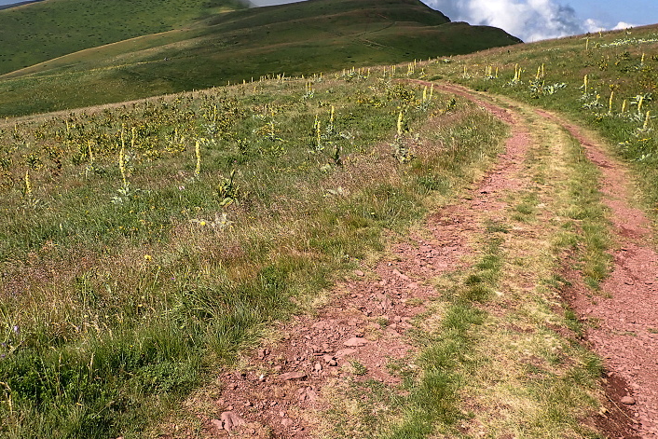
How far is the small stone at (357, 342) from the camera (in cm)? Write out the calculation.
Endpoints: (344, 342), (368, 342)
Real size ≈ 31.7 cm
Apparent size = 368 − 344 = 24 px
Focal length ≈ 430 px
Distance from the camera = focal length × real size ÷ apparent size = 430 × 31.7 ÷ 24 = 568.0 cm
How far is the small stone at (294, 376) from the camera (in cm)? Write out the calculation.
Endpoints: (278, 377), (307, 374)
Real size ≈ 33.7 cm
Apparent size = √((307 − 278)² + (377 − 374)²) = 29 px
Distance from the camera = focal length × real size ÷ apparent size = 430 × 33.7 ÷ 29 = 499.7 cm
